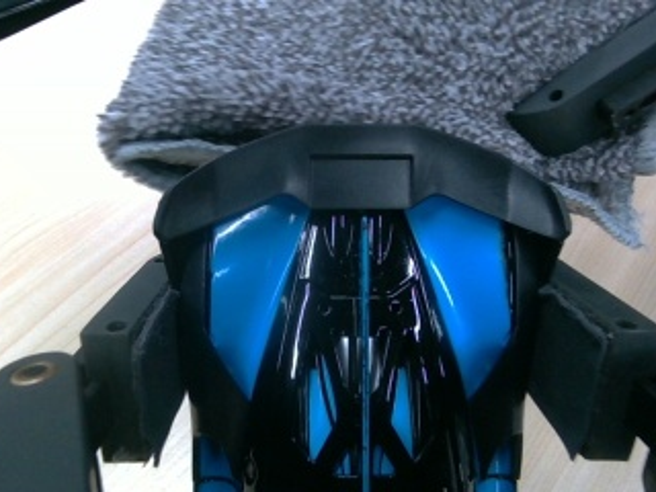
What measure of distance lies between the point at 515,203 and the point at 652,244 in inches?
8.94

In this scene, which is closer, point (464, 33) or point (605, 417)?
point (605, 417)

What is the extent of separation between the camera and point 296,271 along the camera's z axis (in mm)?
72

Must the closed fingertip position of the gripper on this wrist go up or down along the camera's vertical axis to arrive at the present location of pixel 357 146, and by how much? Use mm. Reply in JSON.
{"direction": "up", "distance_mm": 23}

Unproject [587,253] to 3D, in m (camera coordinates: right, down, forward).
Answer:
(0.138, 0.004, 0.244)

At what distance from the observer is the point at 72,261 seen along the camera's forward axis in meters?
0.230

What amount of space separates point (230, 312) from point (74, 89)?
0.992 ft

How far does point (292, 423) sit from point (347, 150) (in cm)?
4.5

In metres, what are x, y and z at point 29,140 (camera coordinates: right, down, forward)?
(-0.191, -0.068, 0.273)

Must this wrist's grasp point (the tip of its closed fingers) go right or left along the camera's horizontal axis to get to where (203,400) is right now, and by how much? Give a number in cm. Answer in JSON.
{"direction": "left", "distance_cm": 2.5}

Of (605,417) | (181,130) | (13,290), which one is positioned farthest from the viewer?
(13,290)

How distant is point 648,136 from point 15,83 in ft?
1.193

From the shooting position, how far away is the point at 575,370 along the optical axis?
6.8 centimetres

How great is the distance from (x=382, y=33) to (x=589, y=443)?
0.313 feet

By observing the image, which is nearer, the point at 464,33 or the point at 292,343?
the point at 292,343

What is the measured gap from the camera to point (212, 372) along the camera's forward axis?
0.240ft

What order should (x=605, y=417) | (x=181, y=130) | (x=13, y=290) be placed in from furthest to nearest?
1. (x=13, y=290)
2. (x=181, y=130)
3. (x=605, y=417)

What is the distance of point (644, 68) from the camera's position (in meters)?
0.102

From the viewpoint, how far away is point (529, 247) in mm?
75

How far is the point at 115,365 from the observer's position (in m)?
0.061

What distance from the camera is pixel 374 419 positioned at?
72mm

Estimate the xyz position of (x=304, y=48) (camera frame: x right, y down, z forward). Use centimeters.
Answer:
(-0.6, -4.9, 10.9)

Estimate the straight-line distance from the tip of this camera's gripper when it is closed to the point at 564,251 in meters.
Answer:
0.178

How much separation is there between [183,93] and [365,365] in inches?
2.95

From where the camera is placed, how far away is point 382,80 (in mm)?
109

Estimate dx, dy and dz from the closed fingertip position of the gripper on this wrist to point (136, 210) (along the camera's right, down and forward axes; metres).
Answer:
(-0.113, -0.028, 0.135)

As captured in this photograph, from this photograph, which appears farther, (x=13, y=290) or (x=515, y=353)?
(x=13, y=290)
